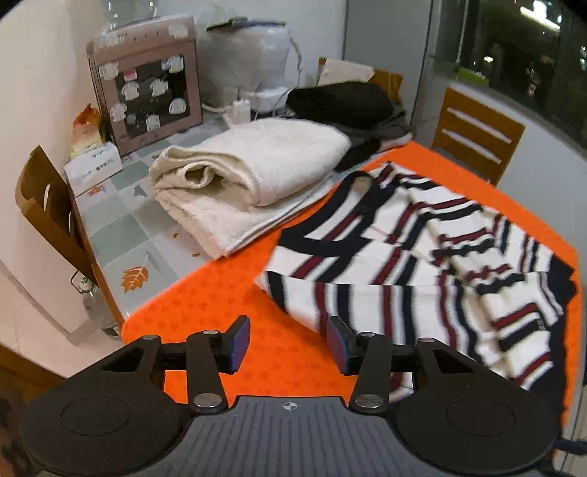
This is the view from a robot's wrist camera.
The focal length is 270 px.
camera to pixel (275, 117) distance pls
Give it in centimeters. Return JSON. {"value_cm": 69.3}
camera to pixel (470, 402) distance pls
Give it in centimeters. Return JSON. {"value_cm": 5.0}
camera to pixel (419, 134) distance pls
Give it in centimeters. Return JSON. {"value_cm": 127.9}
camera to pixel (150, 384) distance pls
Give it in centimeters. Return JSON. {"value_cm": 6.1}
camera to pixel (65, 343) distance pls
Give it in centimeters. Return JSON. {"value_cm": 96.5}
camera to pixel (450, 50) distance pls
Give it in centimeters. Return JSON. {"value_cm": 104.9}
